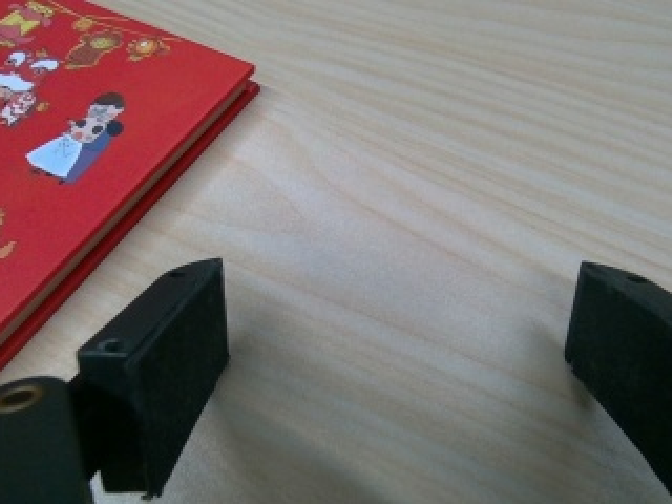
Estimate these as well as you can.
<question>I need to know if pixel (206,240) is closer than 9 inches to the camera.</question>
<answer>Yes</answer>
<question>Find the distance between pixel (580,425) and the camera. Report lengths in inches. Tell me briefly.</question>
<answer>Its depth is about 3.6 inches.</answer>
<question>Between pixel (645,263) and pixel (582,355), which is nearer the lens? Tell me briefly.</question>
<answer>Should be pixel (582,355).</answer>
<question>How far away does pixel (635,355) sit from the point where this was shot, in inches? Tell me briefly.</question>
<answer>Roughly 2.8 inches.</answer>
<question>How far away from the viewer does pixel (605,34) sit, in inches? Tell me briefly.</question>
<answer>Looks like 6.1 inches.</answer>
